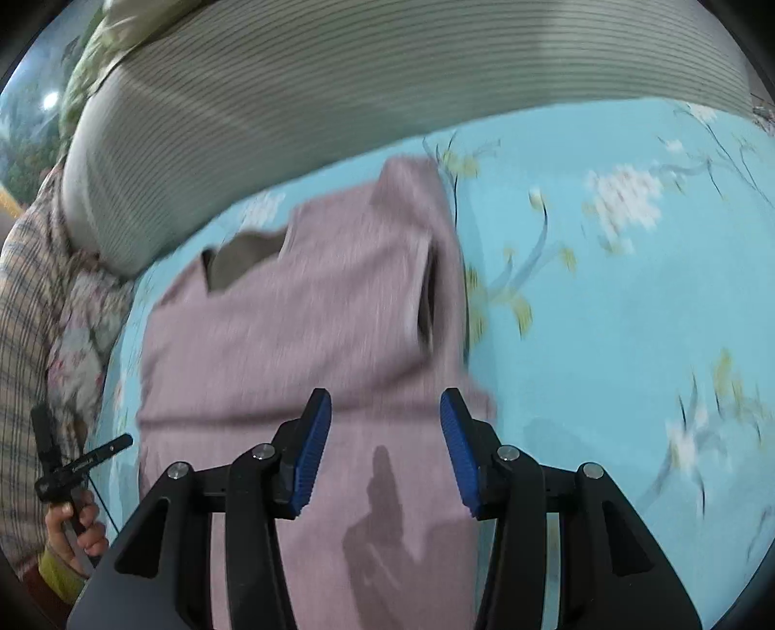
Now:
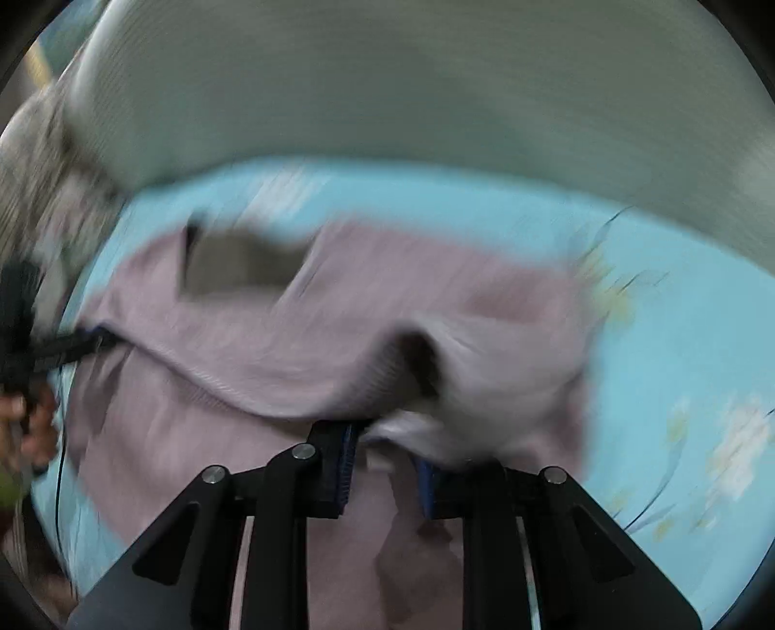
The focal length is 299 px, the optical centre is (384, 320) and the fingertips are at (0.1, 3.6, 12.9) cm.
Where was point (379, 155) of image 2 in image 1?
[309, 167]
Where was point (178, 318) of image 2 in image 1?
[212, 310]
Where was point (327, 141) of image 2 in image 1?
[275, 172]
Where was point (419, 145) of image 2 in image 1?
[327, 151]
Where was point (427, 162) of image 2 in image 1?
[337, 160]
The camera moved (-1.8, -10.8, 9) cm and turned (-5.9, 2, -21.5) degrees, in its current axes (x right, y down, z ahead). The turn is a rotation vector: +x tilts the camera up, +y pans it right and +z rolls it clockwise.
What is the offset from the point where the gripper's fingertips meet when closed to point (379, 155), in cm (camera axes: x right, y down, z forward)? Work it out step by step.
Match in image 1: (309, 167)
Lens distortion: too large to triangulate
Depth ≈ 18.8 cm
Right of the camera ≈ -0.4 cm
Down from the camera ≈ -11.6 cm
Offset = (right, down, depth) − fingertips = (-0.4, -11.6, 18.8) − (0.1, 3.6, 12.9) = (-0.5, -15.2, 5.9) cm
Between the fingers? no
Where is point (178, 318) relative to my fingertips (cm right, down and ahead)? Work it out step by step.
Match in image 1: (212, 310)
Lens distortion: too large to triangulate
Depth ≈ 17.2 cm
Right of the camera ≈ -14.4 cm
Down from the camera ≈ -0.1 cm
Offset = (right, down, depth) − fingertips = (-14.4, -0.1, 17.2) − (0.1, 3.6, 12.9) = (-14.5, -3.7, 4.3) cm
Between the fingers? no
